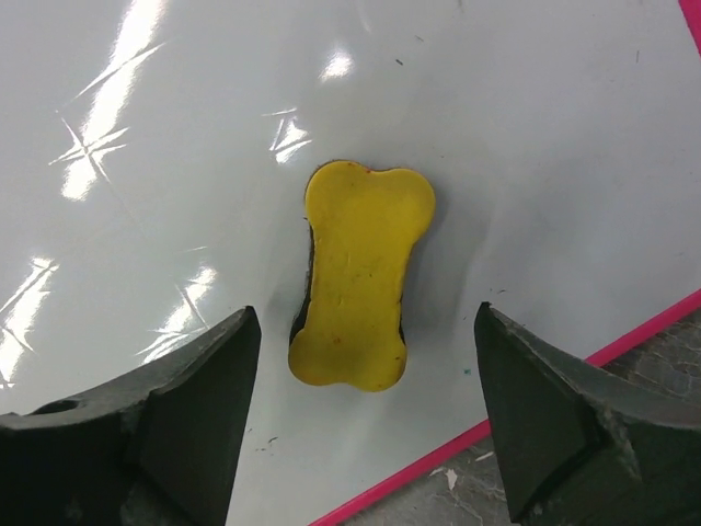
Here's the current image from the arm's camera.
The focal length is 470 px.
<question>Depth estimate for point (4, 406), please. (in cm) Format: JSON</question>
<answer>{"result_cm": 17.7}</answer>
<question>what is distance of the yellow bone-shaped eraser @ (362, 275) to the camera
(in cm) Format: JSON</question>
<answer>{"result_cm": 14.4}</answer>
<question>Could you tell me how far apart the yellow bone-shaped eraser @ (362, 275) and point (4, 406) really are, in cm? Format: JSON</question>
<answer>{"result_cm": 14.2}</answer>
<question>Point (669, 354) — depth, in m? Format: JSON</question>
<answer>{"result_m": 0.181}</answer>
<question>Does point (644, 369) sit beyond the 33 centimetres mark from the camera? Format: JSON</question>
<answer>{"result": false}</answer>
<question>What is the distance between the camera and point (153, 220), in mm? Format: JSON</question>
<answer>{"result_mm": 156}</answer>
